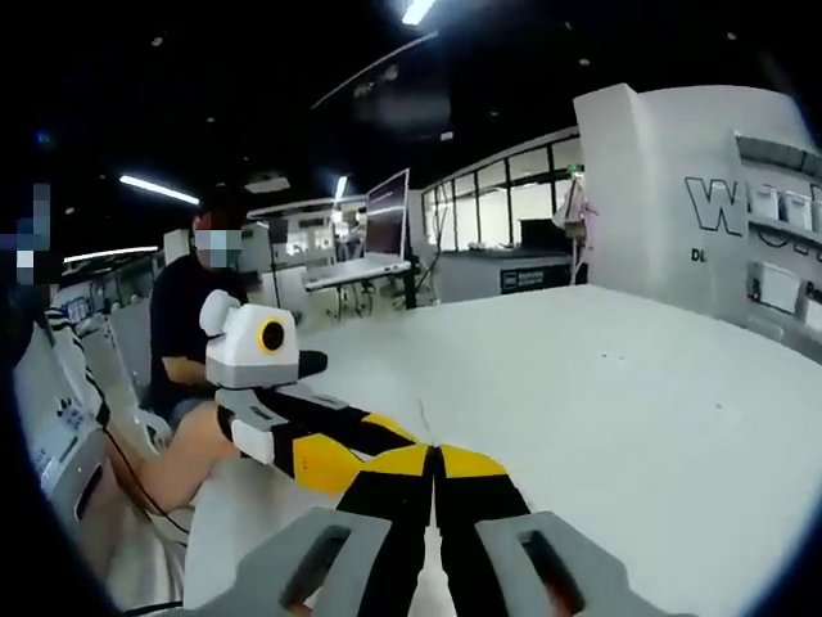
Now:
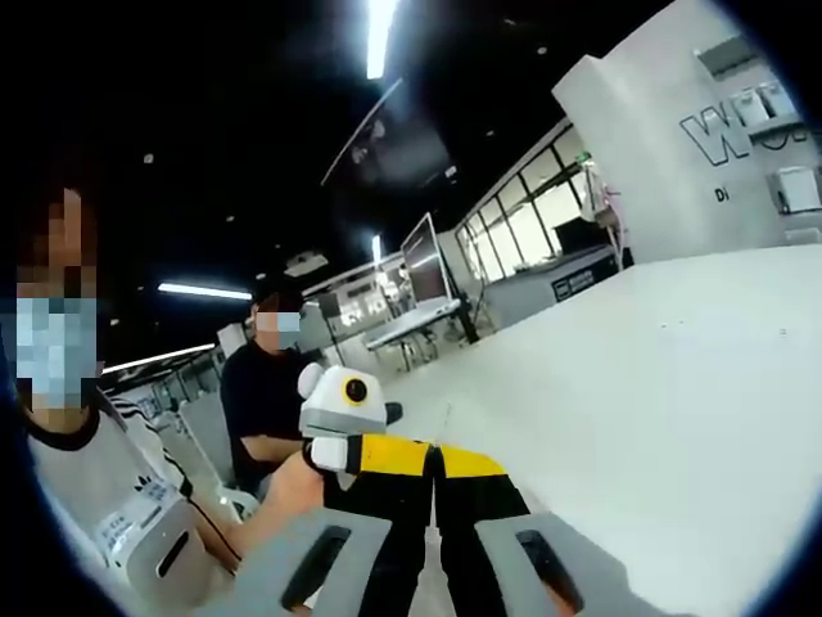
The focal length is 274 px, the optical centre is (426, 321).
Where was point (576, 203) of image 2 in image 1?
[550, 206]
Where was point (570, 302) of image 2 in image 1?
[518, 298]
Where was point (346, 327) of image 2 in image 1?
[288, 256]
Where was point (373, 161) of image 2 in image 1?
[372, 101]
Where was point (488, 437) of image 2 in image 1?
[410, 415]
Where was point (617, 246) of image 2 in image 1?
[576, 258]
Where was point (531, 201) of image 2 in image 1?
[507, 188]
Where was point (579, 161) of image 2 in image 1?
[570, 170]
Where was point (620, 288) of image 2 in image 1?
[572, 302]
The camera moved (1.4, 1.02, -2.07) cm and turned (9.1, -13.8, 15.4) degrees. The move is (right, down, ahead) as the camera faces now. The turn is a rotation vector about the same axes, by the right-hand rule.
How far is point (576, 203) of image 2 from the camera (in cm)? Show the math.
Same point in image 1: (550, 206)
Lens distortion: too large to triangulate
Depth by eye ~ 325.9 cm
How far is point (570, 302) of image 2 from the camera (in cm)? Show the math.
Same point in image 1: (518, 298)
Lens distortion: too large to triangulate
Depth by eye ~ 81.0 cm
